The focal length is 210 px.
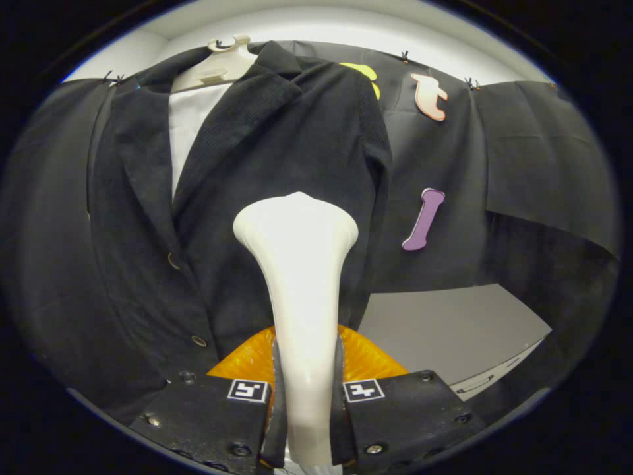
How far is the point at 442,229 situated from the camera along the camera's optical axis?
840 mm

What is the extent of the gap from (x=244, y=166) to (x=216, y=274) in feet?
0.412

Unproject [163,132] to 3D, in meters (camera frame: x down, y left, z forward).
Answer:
(-0.137, 0.171, 0.160)

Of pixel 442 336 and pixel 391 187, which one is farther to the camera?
pixel 391 187

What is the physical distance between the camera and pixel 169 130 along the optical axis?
0.165 meters

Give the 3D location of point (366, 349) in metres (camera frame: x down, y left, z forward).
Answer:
(0.071, -0.028, 0.101)

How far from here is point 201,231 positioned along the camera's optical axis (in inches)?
7.33

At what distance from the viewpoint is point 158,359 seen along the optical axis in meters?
0.195

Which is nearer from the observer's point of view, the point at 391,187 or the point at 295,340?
the point at 295,340

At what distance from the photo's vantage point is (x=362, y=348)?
0.102m

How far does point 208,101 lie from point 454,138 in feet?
3.072

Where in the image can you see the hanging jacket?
(253,198)

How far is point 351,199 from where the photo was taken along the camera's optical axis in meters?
0.217

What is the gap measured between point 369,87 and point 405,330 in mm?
466

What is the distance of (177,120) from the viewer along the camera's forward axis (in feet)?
0.554

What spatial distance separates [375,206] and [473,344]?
36.1 centimetres

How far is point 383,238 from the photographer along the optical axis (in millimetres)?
842

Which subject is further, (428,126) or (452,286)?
(452,286)
